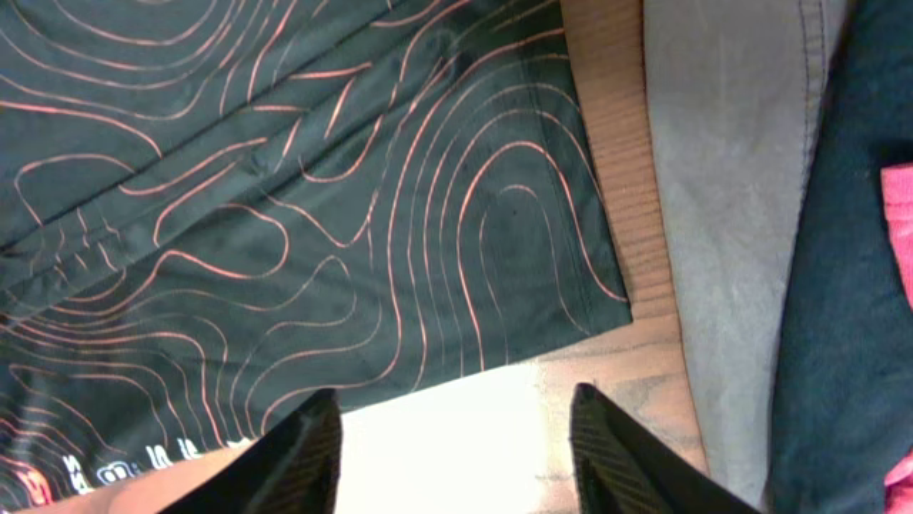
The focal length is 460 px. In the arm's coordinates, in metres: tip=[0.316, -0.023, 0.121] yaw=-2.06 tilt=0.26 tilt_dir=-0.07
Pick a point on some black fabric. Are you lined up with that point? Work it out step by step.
Black fabric: at (842, 436)
Going straight down, the gripper lands at: (483, 276)
Gap right in the picture ≈ 0.139 m
Gap up in the picture ≈ -0.046 m
Picture right, in the arm's axes = (cos(yaw), sin(yaw)) = (cos(-2.06), sin(-2.06)) = (-0.470, -0.883)
Picture up, in the arm's axes = (-sin(yaw), cos(yaw)) = (0.883, -0.470)
Move = gap right · picture right + gap up · picture up = 0.139 · (-0.470, -0.883) + (-0.046) · (0.883, -0.470) = (-0.106, -0.101) m
Goal = tip + move = (0.316, -0.023) + (-0.106, -0.101) = (0.210, -0.124) m
Length of the move = √((-0.106)² + (-0.101)²) = 0.146 m
Lined up (within 0.02 m)? 0.146 ≥ 0.02, so no
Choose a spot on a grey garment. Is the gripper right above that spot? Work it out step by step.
Grey garment: at (736, 50)
Going straight down, the gripper lands at: (483, 276)
Gap right in the picture ≈ 0.099 m
Gap up in the picture ≈ 0.098 m
Picture right, in the arm's axes = (cos(yaw), sin(yaw)) = (cos(-2.06), sin(-2.06)) = (-0.470, -0.883)
Picture up, in the arm's axes = (-sin(yaw), cos(yaw)) = (0.883, -0.470)
Move = gap right · picture right + gap up · picture up = 0.099 · (-0.470, -0.883) + 0.098 · (0.883, -0.470) = (0.040, -0.133) m
Goal = tip + move = (0.316, -0.023) + (0.040, -0.133) = (0.356, -0.156) m
Length of the move = √(0.040² + (-0.133)²) = 0.139 m
Lined up (within 0.02 m)? 0.139 ≥ 0.02, so no
